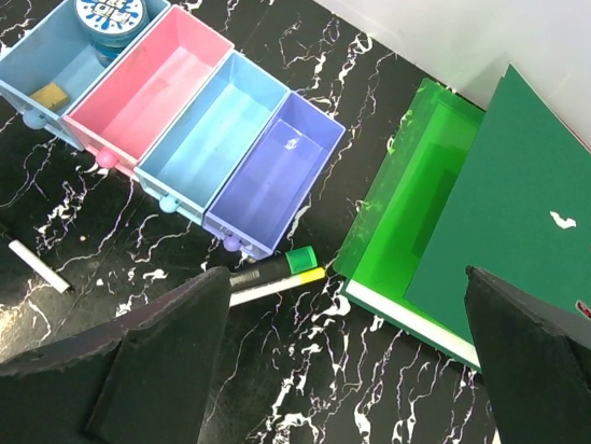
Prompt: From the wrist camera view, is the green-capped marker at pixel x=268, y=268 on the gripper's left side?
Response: yes

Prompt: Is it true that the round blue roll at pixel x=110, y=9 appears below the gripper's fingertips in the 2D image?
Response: No.

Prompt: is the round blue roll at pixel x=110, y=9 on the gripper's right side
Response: no

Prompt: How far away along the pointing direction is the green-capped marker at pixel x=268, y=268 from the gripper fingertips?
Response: Still 0.186 m.

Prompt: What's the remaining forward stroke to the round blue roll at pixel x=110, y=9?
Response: 0.345 m along the approach axis.

